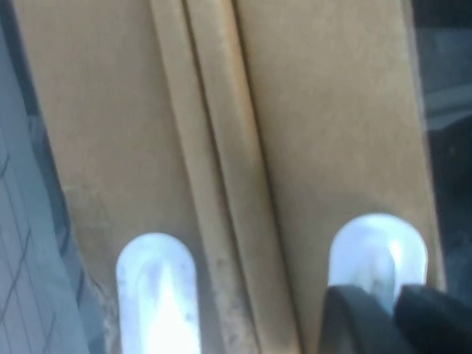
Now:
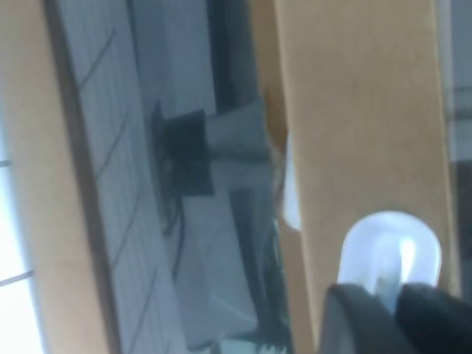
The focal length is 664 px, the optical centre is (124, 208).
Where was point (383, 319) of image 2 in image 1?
on the gripper
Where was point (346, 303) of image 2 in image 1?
on the gripper
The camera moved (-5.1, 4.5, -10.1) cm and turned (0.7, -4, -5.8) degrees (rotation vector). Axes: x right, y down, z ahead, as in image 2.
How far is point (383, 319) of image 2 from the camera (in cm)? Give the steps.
In image 1: it moves with the camera, so can't triangulate
Estimated depth ≈ 9.8 cm
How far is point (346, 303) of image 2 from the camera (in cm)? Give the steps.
In image 1: it moves with the camera, so can't triangulate
Estimated depth ≈ 10.8 cm
